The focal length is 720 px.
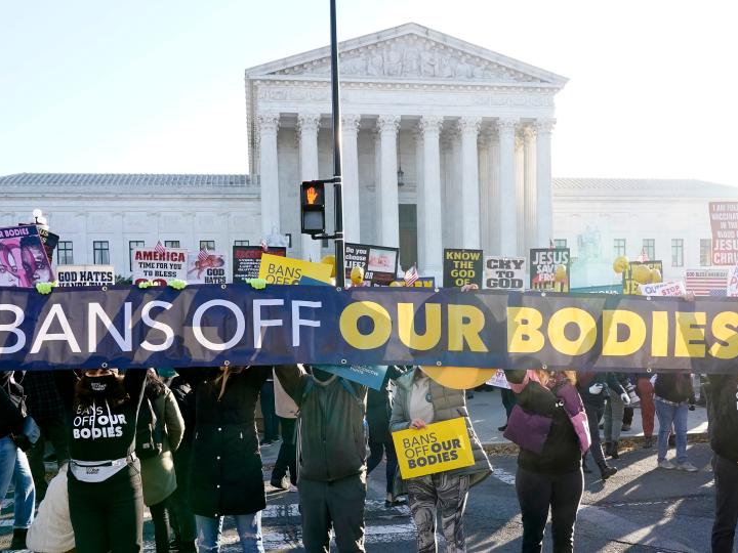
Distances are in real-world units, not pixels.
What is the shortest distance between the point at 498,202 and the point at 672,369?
47971mm

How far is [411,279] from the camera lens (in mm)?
14794

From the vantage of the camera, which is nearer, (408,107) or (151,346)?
(151,346)

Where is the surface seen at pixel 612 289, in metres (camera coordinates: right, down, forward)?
(4.67, 0.25, 13.97)

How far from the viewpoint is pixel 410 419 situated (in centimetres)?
574

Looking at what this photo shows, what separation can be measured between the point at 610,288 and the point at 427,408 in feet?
30.7

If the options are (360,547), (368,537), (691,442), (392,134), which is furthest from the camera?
(392,134)

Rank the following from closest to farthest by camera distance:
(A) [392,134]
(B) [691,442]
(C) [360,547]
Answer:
(C) [360,547]
(B) [691,442]
(A) [392,134]

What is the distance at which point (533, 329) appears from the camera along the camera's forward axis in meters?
5.34

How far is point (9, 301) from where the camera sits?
490 cm

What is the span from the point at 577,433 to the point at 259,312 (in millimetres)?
2402

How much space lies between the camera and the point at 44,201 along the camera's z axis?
177 ft

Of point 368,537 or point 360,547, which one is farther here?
point 368,537

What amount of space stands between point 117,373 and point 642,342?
3817 millimetres

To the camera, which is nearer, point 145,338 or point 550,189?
point 145,338

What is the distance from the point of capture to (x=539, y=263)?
20.5 meters

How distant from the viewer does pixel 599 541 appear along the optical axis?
22.8 feet

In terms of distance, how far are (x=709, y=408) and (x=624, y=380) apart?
6580mm

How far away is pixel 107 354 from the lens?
4923mm

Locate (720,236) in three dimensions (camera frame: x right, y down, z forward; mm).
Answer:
(7210, -832, 14984)

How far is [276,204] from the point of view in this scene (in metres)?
49.3

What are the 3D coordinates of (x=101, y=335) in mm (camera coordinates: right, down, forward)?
(-1837, 405, 4965)

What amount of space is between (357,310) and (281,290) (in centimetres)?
56
